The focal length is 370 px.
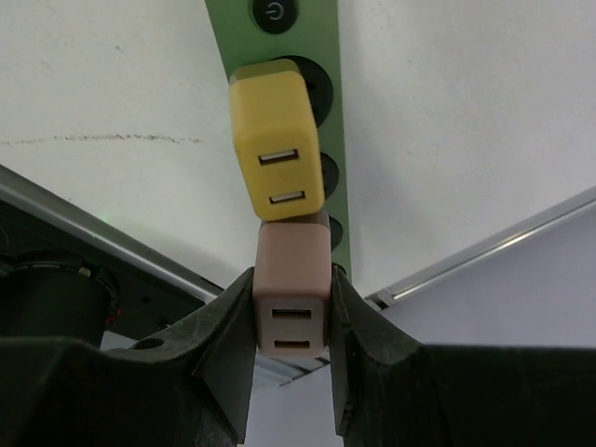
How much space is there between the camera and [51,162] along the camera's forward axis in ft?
0.623

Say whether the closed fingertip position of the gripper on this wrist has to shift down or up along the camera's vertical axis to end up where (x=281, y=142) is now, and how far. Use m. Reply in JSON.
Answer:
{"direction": "up", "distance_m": 0.043}

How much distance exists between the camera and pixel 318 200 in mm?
134

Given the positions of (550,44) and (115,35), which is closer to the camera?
(115,35)

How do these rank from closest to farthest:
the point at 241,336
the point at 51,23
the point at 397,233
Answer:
the point at 241,336, the point at 51,23, the point at 397,233

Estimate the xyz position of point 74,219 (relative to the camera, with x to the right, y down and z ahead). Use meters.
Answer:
(-0.139, -0.001, 0.217)

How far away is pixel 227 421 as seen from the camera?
0.086m

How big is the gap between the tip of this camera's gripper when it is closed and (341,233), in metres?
0.080

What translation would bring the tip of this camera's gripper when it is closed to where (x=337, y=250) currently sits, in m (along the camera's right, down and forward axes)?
(0.026, 0.000, 0.087)

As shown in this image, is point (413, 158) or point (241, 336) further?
point (413, 158)

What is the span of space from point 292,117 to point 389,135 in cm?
11.6

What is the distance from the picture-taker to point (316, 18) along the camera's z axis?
0.132 meters

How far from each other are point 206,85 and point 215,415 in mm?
147

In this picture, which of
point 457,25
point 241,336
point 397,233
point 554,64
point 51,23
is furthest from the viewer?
point 397,233

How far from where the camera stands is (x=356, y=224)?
0.270 m

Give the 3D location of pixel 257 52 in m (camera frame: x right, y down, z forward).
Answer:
(-0.018, -0.064, 0.138)

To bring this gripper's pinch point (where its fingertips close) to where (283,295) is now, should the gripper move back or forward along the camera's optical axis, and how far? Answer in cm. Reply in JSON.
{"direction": "back", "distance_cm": 3.6}

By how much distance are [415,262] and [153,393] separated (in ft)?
0.966

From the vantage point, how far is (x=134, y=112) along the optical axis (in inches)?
6.98

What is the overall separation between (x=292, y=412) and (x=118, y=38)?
0.404m

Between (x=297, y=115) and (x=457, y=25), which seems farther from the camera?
(x=457, y=25)

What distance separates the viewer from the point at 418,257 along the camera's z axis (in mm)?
316

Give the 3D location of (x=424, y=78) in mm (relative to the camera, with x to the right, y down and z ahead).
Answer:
(62, -75, 190)

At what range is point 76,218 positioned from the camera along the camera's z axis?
218 mm

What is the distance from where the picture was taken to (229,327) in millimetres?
87

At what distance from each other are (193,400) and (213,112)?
0.152m

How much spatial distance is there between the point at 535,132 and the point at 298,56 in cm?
17.5
